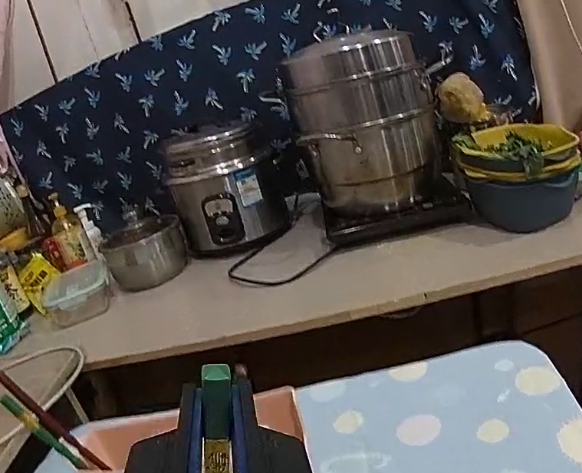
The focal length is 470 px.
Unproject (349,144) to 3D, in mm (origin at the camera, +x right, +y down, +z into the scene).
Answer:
(103, -159, 814)

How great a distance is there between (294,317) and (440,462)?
1.113 feet

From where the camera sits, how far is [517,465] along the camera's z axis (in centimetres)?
37.4

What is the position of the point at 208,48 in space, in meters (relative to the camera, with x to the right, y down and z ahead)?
(-0.189, -0.468, 1.103)

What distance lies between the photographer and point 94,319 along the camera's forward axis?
0.874 m

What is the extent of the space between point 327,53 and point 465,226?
394 mm

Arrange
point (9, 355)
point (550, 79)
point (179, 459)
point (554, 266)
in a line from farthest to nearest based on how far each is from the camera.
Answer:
point (550, 79) → point (9, 355) → point (554, 266) → point (179, 459)

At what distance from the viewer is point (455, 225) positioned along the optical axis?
0.860m

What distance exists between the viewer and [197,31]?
1.088 m

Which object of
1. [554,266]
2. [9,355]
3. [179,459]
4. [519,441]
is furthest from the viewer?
[9,355]

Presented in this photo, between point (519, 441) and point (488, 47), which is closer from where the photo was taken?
point (519, 441)

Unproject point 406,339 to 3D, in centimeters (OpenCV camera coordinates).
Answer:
(20.7, 17.6, 81.4)

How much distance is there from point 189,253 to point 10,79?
81.4 centimetres

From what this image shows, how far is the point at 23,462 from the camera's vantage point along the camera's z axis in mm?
553

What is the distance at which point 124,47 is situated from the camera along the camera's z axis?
47.43 inches

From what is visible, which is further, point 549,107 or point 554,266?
point 549,107

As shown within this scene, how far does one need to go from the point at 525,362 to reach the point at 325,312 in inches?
11.79

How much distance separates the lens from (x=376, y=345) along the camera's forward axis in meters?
0.815

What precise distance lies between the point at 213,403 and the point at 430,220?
0.806 metres

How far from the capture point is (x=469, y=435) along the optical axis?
43.0cm

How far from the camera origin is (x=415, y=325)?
807 mm

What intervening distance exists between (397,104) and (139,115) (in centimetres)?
69.4

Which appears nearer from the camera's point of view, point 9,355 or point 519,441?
point 519,441
